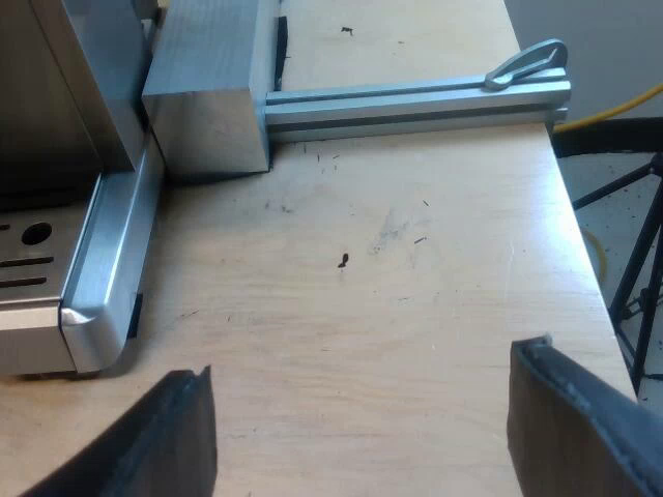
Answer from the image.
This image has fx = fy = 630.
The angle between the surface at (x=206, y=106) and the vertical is 1°.
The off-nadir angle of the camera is 41°.
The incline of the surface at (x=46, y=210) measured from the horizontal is 1°.
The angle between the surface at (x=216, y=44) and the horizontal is 1°.
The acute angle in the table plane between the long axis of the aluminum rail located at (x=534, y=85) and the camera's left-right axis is 6°.
